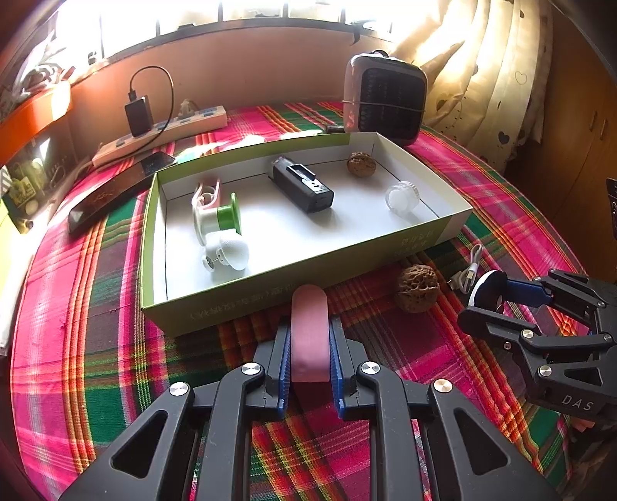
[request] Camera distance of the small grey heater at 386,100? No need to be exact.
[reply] roughly 24 centimetres
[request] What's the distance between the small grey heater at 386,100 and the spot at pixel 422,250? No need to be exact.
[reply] roughly 21 centimetres
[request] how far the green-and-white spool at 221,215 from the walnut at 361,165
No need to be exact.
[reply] roughly 14 centimetres
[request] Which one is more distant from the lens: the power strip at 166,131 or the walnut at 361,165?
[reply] the power strip
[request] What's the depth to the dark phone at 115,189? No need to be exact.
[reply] roughly 20 centimetres
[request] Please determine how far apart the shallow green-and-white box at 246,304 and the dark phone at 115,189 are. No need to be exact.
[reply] roughly 24 centimetres
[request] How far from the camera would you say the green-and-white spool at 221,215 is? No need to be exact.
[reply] roughly 15 centimetres
